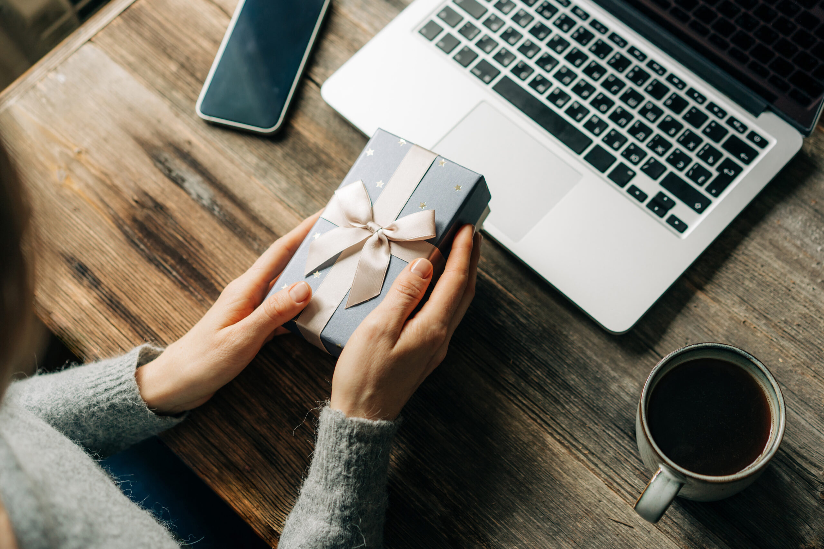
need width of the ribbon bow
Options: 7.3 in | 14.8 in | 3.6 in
3.6 in
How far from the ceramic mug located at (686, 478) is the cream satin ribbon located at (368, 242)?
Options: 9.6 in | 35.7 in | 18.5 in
9.6 in
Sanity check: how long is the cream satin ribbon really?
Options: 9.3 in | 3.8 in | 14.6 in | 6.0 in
6.0 in
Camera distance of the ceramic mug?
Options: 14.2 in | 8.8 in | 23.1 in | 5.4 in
14.2 in
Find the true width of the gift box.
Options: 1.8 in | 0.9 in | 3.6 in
3.6 in
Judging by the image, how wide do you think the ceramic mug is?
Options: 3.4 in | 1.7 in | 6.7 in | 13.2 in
3.4 in
